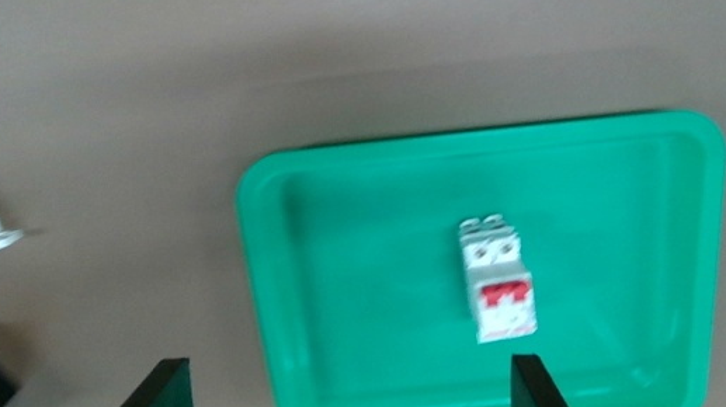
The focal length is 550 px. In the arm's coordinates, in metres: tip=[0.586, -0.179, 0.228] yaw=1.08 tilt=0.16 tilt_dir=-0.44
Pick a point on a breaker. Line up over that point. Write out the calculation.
Breaker: at (496, 281)
Spot straight below the gripper: (364, 161)
Gap right in the image ≈ 0.084 m
Gap up in the image ≈ -0.064 m
Image right, in the arm's axes = (cos(yaw), sin(yaw)) = (cos(1.08), sin(1.08)) = (0.471, 0.882)
Image up, in the arm's axes = (-sin(yaw), cos(yaw)) = (-0.882, 0.471)
Move = gap right · image right + gap up · image up = 0.084 · (0.471, 0.882) + (-0.064) · (-0.882, 0.471) = (0.096, 0.044) m
Goal = tip + move = (0.586, -0.179) + (0.096, 0.044) = (0.682, -0.135) m
Length of the move = √(0.096² + 0.044²) = 0.106 m
Lined up before the move (within 0.02 m)? 0.106 ≥ 0.02, so no
